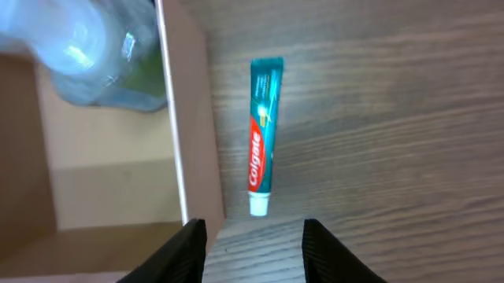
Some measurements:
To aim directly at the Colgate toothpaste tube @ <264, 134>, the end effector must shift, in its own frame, down.
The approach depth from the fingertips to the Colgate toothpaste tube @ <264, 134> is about 151 mm.
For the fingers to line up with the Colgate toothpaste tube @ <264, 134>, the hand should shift 14 mm to the right.
